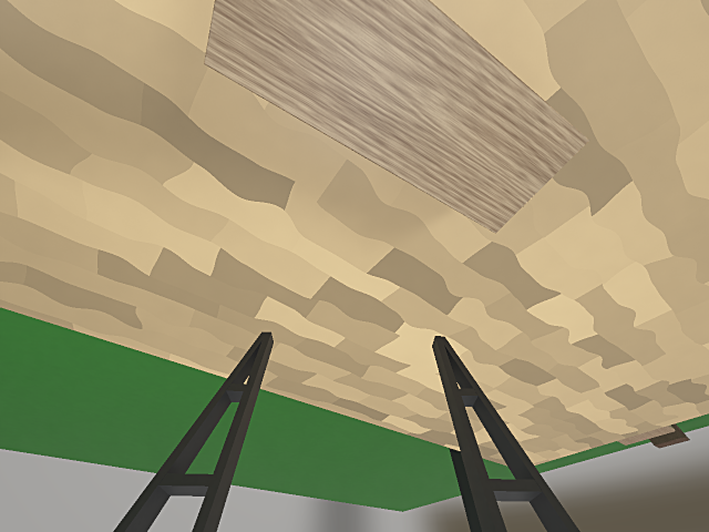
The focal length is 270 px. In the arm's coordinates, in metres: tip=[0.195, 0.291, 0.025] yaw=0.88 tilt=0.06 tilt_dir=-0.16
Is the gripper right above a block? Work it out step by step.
Block: pixel (400, 95)
Spot straight below the gripper: (350, 214)
Offset right in the image: about 0.020 m
Offset up in the image: about 0.081 m
Image right, in the arm's axes = (cos(yaw), sin(yaw)) = (cos(0.88), sin(0.88)) = (0.637, 0.771)
Image up, in the arm's axes = (-sin(yaw), cos(yaw)) = (-0.771, 0.637)
Move = offset right * image right + offset up * image up = 0.020 * (0.637, 0.771) + 0.081 * (-0.771, 0.637) = (-0.050, 0.067) m
New position = tip + move = (0.195, 0.291) + (-0.050, 0.067) = (0.145, 0.358) m
Distance to move = sqrt((-0.050)^2 + 0.067^2) = 0.084 m
Lined up (within 0.02 m)? 0.084 >= 0.02, so no
